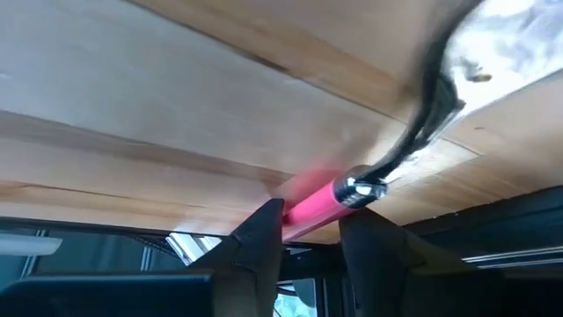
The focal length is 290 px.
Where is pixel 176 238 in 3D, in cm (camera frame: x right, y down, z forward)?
(-5.9, 4.2, 15.1)

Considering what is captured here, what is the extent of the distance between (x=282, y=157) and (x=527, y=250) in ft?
0.39

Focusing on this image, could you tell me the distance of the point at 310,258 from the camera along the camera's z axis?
0.21m

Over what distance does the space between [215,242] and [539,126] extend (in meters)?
0.15

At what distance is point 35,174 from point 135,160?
0.107 feet

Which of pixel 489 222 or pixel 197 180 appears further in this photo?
pixel 489 222

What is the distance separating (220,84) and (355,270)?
0.222 ft

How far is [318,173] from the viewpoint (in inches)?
3.37

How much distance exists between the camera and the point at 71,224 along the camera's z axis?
0.13 m

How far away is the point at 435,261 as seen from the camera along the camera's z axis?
2.38 inches

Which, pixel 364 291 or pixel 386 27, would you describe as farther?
pixel 364 291

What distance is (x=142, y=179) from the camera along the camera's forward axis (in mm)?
87

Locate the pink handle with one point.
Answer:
[313,204]

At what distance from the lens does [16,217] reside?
0.386 ft

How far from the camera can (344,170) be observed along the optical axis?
0.08m

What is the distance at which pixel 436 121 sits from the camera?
0.06 m

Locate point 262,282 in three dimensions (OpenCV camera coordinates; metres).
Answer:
(-0.005, 0.028, 0.064)

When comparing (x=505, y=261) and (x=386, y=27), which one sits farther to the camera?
(x=505, y=261)
